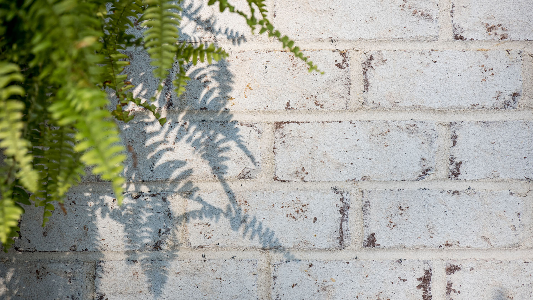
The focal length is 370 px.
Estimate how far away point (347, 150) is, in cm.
45.5
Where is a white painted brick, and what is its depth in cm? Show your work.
Pixel: (271, 82)
Edges: (187, 87), (349, 77)
Size in the image = sqrt((349 - 187)^2 + (87 - 77)^2) = 162 px
True size: about 19.5 cm
Distance from the camera = focal length * true size / size in the image = 370 * 19.5 / 162 = 44.5 cm
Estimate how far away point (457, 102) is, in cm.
44.7
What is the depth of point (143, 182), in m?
0.46
